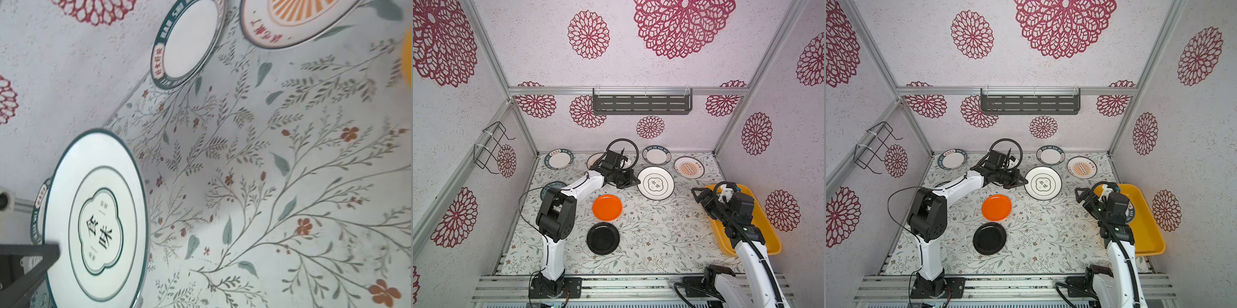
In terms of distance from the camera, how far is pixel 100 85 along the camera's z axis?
0.630m

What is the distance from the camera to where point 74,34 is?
1.742 feet

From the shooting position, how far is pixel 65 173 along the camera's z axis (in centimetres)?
29.6

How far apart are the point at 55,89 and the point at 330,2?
0.548 m

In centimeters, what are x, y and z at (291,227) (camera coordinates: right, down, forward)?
(8.4, 6.9, 28.8)

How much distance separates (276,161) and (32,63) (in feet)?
1.698

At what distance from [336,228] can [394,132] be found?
89 mm

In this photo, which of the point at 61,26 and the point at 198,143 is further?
the point at 61,26

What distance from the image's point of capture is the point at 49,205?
11.97 inches

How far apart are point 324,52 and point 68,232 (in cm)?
32.8

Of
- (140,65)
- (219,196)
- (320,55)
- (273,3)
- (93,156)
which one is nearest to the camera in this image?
(93,156)

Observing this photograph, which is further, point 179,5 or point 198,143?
point 179,5

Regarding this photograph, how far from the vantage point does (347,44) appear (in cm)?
30.6

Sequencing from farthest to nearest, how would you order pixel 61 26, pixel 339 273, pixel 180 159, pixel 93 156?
pixel 61 26 → pixel 180 159 → pixel 93 156 → pixel 339 273

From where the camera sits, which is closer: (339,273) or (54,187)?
(339,273)

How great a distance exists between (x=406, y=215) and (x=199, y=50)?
35.4cm

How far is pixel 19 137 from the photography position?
2.253 ft

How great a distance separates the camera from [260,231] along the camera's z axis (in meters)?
0.310

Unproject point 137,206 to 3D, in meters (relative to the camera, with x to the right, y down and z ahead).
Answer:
(-0.054, 0.039, 0.217)

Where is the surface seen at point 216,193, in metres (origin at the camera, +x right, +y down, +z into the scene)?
(0.012, 0.048, 0.367)

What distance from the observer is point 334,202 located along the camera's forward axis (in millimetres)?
269

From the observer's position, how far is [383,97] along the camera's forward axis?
0.881ft

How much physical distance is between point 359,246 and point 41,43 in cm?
59.0
